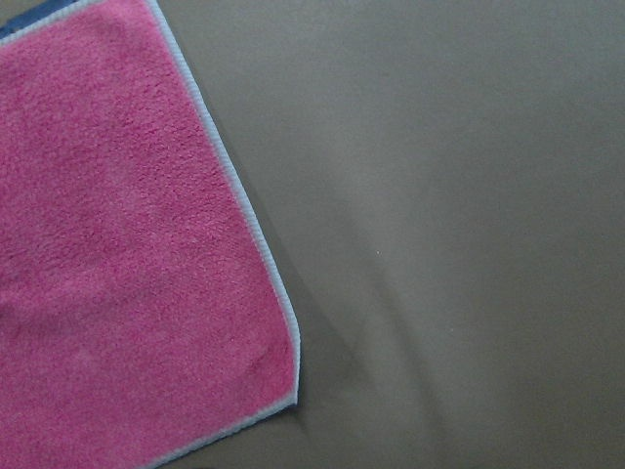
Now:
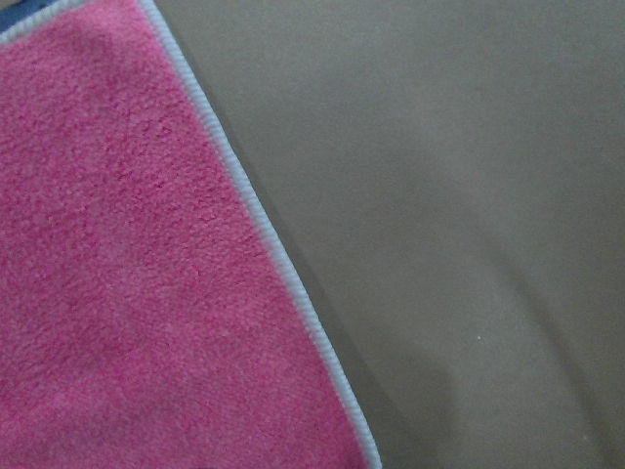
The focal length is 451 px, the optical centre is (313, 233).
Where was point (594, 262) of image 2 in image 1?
[463, 201]
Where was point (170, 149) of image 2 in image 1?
[162, 106]
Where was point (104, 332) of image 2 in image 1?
[105, 237]
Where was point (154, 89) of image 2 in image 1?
[153, 63]
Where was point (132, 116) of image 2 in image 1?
[136, 81]
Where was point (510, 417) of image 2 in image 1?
[399, 312]
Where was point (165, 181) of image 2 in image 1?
[157, 128]
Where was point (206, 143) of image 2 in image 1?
[188, 103]
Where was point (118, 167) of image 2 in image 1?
[124, 117]
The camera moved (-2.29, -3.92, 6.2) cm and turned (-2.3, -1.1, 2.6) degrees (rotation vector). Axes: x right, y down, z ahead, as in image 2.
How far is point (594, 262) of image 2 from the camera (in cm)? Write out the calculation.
Same point in image 1: (463, 201)
Lens distortion: small
Without the rotation = (463, 201) rotated by (2.3, 1.1, -2.6) degrees = (471, 175)
Shift in x = 471 − 594 = -123 px
Pixels from centre = 471 − 313 = 158 px
Depth = (focal length × move right − pixels from centre × move ahead) ÷ shift = (451 × (-2.29) − 158 × 6.2) ÷ (-123) = (-1032.79 − 979.6) ÷ (-123) = -2012.39 ÷ (-123) = 16.4 cm
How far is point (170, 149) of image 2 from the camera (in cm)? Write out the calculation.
Same point in image 1: (162, 106)
Lens distortion: small
Without the rotation = (162, 106) rotated by (2.3, 1.1, -2.6) degrees = (164, 94)
Shift in y = 94 − 149 = -55 px
Pixels from centre = 94 − 233 = -139 px
Depth = (focal length × move down − pixels from centre × move ahead) ÷ shift = (451 × (-3.92) − (-139) × 6.2) ÷ (-55) = (-1767.92 − (-861.8)) ÷ (-55) = -906.12 ÷ (-55) = 16.5 cm
